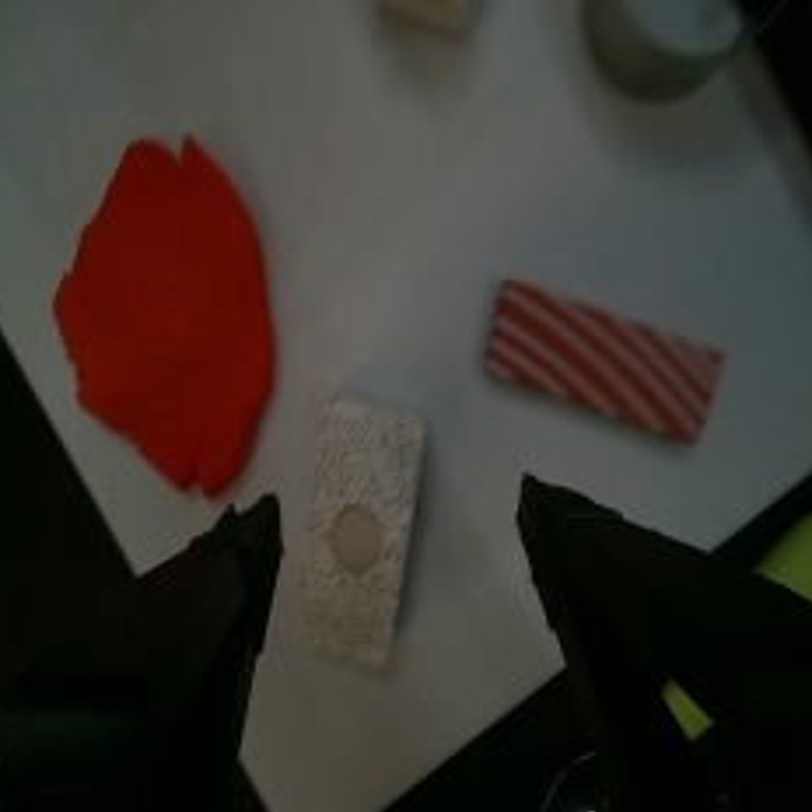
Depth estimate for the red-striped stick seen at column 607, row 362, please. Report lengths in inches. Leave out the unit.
7.3

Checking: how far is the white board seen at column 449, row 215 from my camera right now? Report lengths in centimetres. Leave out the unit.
20.0

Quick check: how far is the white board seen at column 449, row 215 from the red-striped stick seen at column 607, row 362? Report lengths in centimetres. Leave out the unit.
6.8

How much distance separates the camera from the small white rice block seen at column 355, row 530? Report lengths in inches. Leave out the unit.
7.8

